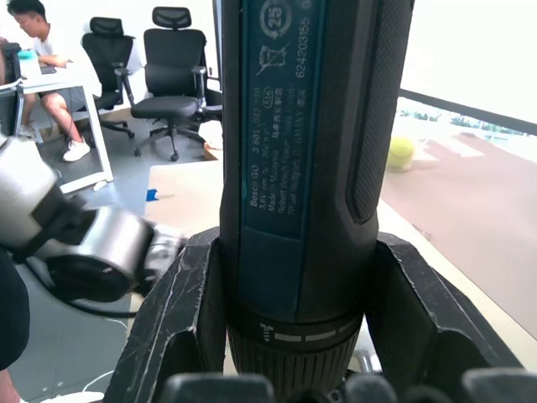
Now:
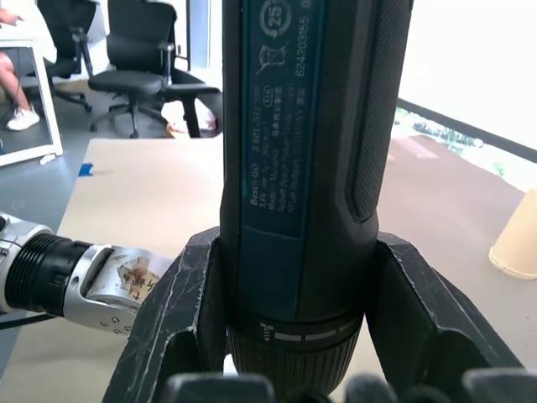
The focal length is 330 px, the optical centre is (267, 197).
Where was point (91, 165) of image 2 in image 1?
[155, 191]
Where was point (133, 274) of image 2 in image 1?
hidden
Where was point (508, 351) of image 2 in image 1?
on the gripper
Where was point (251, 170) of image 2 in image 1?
on the gripper
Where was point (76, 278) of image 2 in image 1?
hidden
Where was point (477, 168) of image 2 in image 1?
[526, 162]
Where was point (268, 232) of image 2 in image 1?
on the gripper
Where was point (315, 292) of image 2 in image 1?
on the gripper
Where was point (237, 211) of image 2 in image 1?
on the gripper
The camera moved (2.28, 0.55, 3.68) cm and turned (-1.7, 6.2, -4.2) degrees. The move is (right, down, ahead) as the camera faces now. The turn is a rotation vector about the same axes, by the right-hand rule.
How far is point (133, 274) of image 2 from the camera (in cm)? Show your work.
Match in image 1: hidden, so can't triangulate
Estimated depth ~ 23.2 cm
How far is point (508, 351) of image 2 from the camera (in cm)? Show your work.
Match in image 1: it moves with the camera, so can't triangulate
Estimated depth ~ 5.5 cm
